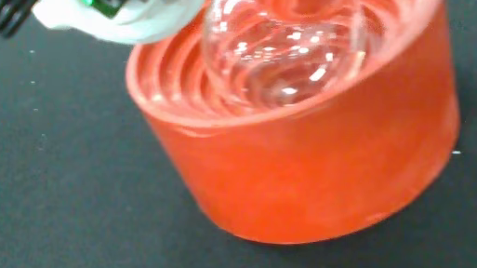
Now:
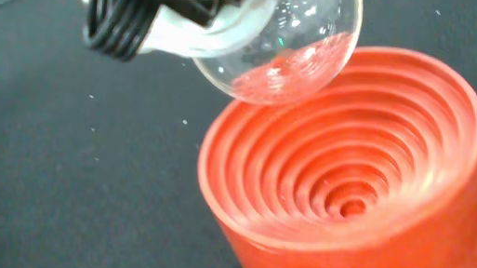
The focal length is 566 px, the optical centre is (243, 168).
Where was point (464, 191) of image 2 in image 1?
[417, 41]
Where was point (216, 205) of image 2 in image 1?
[141, 96]
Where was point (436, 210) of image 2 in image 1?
[385, 61]
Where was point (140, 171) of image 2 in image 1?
[82, 115]
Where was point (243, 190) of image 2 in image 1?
[176, 89]
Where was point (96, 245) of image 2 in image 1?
[31, 191]
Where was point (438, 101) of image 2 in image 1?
out of view
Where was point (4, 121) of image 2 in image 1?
out of view
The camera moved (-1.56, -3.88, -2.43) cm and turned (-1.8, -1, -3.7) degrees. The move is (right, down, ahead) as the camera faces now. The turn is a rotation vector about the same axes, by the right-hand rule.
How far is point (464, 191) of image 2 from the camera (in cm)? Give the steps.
In image 1: (417, 41)
Lens distortion: small
With the camera's turn undone = (417, 41) rotated by (1.8, 1, 3.7) degrees = (438, 33)
Parallax in y = 33 - 191 = -158 px
Pixels from centre = 33 - 168 = -135 px
Depth = (focal length * move down - pixels from centre * move ahead) / parallax = (566 * (-3.88) - (-135) * (-2.43)) / (-158) = (-2196.08 - 328.05) / (-158) = -2524.13 / (-158) = 16.0 cm
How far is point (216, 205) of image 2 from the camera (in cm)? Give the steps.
In image 1: (141, 96)
Lens distortion: small
With the camera's turn undone = (141, 96) rotated by (1.8, 1, 3.7) degrees = (156, 72)
Parallax in y = 72 - 205 = -133 px
Pixels from centre = 72 - 168 = -96 px
Depth = (focal length * move down - pixels from centre * move ahead) / parallax = (566 * (-3.88) - (-96) * (-2.43)) / (-133) = (-2196.08 - 233.28) / (-133) = -2429.36 / (-133) = 18.3 cm
